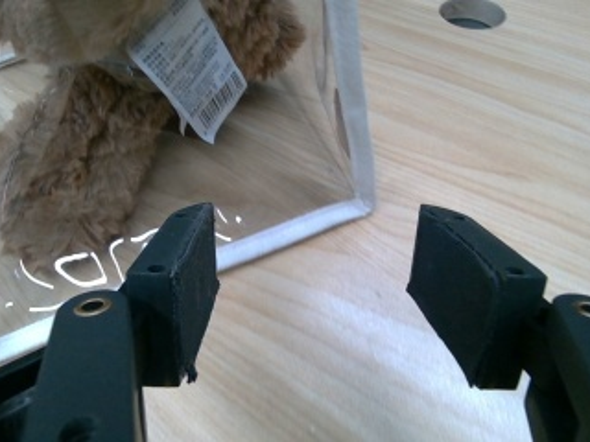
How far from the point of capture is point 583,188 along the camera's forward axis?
0.216 meters

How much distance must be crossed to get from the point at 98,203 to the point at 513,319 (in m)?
0.173

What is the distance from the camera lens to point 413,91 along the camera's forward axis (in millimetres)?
266

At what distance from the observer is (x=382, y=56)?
29.0 cm

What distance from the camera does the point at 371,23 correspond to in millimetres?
316

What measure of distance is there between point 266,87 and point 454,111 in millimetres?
123

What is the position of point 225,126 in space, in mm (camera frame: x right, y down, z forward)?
(-44, -60, 251)

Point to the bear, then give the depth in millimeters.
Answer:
[67,157], 173 millimeters

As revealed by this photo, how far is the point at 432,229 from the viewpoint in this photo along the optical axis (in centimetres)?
9.4

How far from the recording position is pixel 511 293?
0.072 metres

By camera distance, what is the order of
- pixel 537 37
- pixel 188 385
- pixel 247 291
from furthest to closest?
pixel 537 37 > pixel 247 291 > pixel 188 385

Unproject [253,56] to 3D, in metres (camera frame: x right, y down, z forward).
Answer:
(-0.022, -0.086, 0.207)

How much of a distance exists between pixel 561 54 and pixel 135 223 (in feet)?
1.005

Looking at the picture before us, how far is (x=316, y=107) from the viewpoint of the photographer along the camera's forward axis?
259 mm

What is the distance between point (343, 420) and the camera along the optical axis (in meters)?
0.153

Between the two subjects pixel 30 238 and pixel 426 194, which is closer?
pixel 30 238

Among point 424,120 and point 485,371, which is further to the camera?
point 424,120
